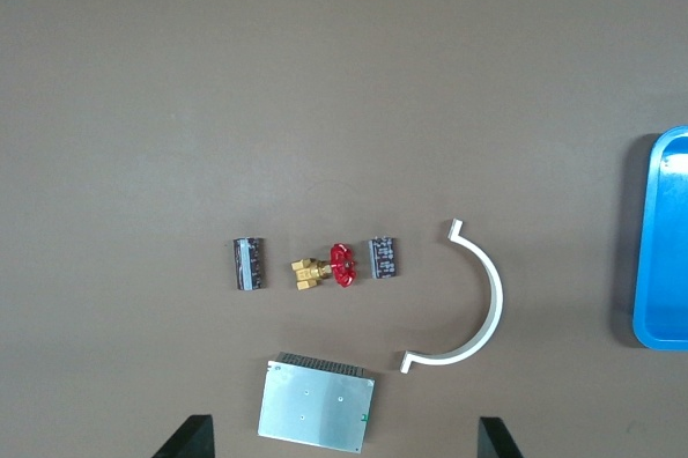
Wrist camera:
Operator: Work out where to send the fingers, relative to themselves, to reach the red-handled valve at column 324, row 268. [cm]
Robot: 5 centimeters to the left, 3 centimeters up, 37 centimeters forward
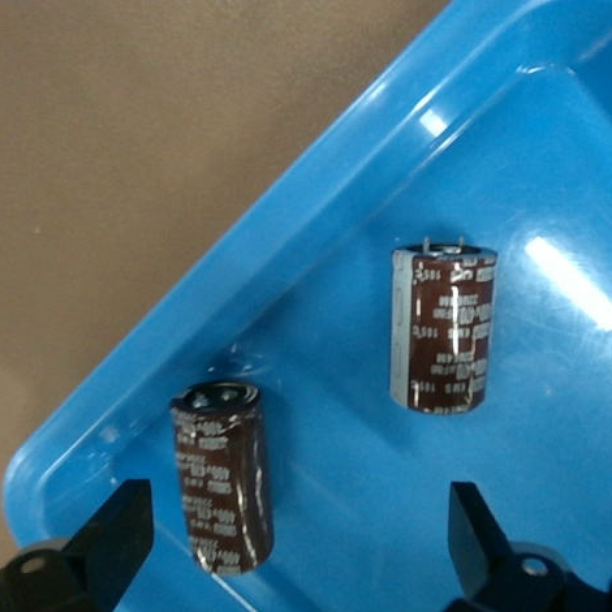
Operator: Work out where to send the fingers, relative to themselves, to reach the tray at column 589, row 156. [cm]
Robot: 9 centimeters to the right, 11 centimeters up, 1 centimeter back
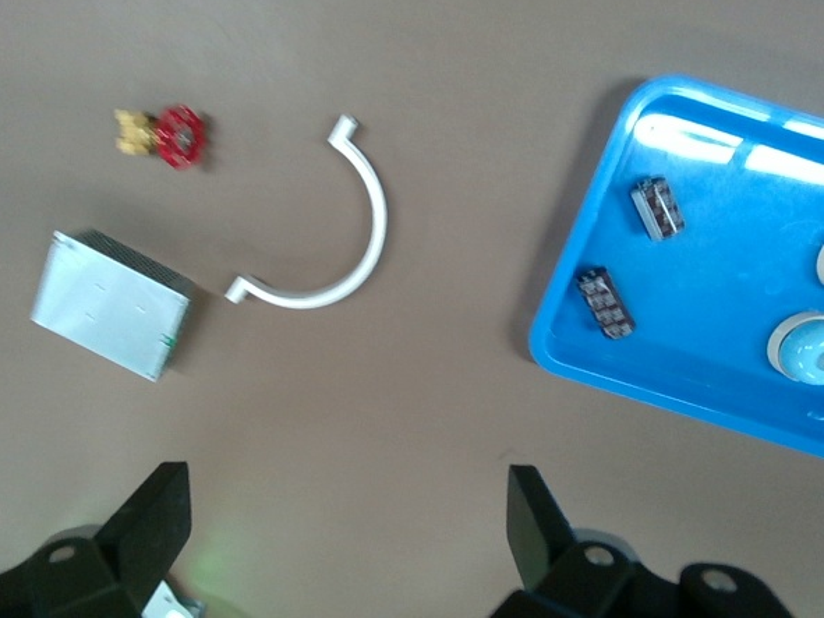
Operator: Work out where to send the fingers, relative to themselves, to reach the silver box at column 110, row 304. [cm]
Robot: 24 centimeters to the left, 2 centimeters up, 33 centimeters forward
